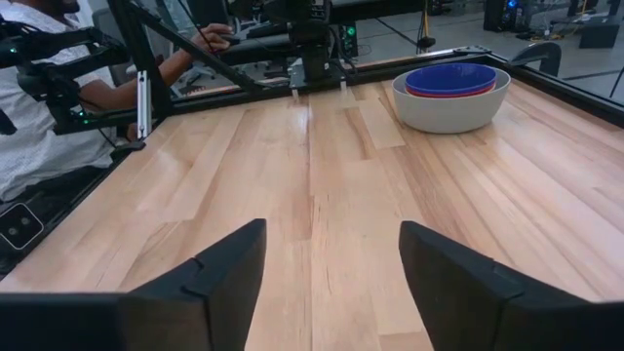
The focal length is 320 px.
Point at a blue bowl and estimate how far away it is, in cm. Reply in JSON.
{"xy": [449, 78], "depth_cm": 49.3}
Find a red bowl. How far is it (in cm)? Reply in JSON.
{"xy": [486, 89], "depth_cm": 41.6}
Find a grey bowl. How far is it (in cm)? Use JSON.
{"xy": [453, 115], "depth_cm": 42.0}
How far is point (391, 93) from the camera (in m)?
0.618
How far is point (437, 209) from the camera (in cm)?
32.0
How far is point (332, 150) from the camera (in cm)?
45.8
